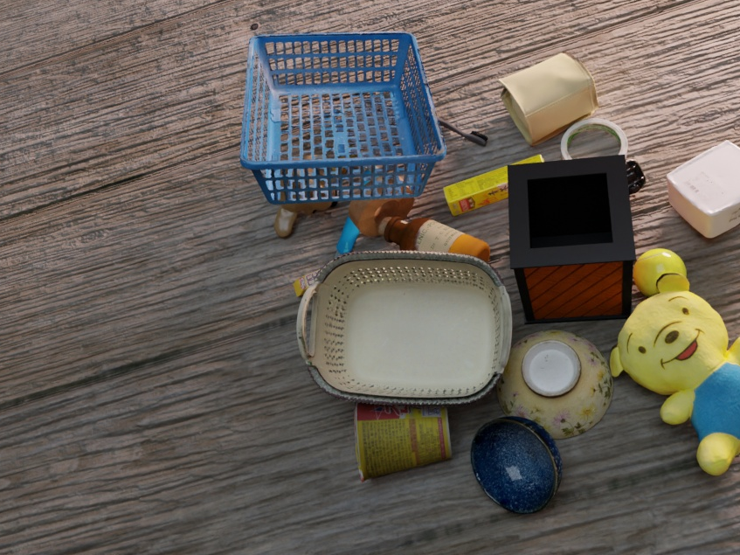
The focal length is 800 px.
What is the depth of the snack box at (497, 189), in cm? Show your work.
Edges: (444, 195), (543, 160)
Physical size: about 15.0 cm
Size in the image = sqrt((543 - 444)^2 + (195 - 160)^2) = 105 px
Distance = focal length * physical size / size in the image = 800 * 15.0 / 105 = 114.3 cm
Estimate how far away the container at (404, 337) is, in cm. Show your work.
Edges: (295, 329), (513, 329)
Physical size: about 26.8 cm
Size in the image = 513 - 295 = 218 px
Distance = focal length * physical size / size in the image = 800 * 26.8 / 218 = 98.3 cm
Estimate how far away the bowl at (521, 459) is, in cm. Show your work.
Edges: (516, 416), (516, 513)
Physical size: about 11.4 cm
Size in the image = 513 - 416 = 97 px
Distance = focal length * physical size / size in the image = 800 * 11.4 / 97 = 94.0 cm
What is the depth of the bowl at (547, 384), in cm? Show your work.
Edges: (496, 386), (613, 385)
Physical size: about 14.3 cm
Size in the image = sqrt((613 - 496)^2 + (386 - 385)^2) = 117 px
Distance = focal length * physical size / size in the image = 800 * 14.3 / 117 = 97.8 cm
